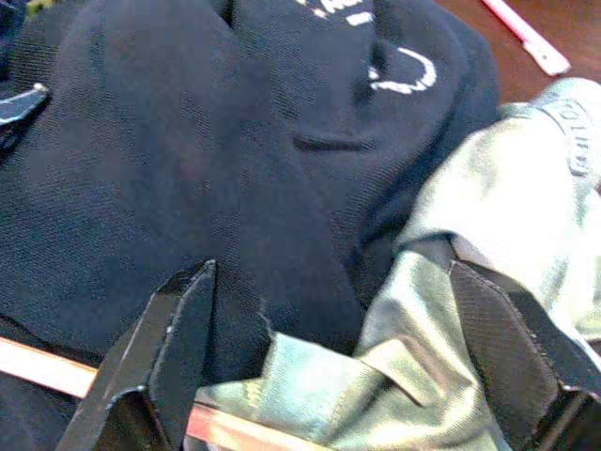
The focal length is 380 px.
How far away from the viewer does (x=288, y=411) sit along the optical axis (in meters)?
0.097

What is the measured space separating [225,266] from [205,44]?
0.234 feet

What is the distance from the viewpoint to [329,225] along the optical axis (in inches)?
4.70

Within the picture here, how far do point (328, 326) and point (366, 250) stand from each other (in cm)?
3.1

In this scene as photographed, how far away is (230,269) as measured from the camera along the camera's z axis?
0.110m

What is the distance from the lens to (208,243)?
11.1cm

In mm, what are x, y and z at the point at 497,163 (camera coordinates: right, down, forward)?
(68, -19, 127)

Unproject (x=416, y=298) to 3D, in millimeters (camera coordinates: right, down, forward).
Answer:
(35, 23, 110)

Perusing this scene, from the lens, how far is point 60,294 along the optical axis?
10.2 centimetres

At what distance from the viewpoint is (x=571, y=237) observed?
0.127m

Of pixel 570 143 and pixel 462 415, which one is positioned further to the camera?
pixel 570 143

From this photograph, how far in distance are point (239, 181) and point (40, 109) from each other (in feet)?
0.207

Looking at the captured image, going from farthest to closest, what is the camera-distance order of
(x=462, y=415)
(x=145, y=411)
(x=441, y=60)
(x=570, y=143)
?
(x=441, y=60) > (x=570, y=143) > (x=462, y=415) > (x=145, y=411)

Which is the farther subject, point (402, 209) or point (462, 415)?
point (402, 209)

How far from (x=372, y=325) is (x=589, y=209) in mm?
99

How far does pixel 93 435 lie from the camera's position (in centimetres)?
5.8

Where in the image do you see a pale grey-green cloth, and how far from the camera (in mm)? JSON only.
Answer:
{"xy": [488, 215], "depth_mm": 118}

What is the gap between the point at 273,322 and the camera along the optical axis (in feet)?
0.354
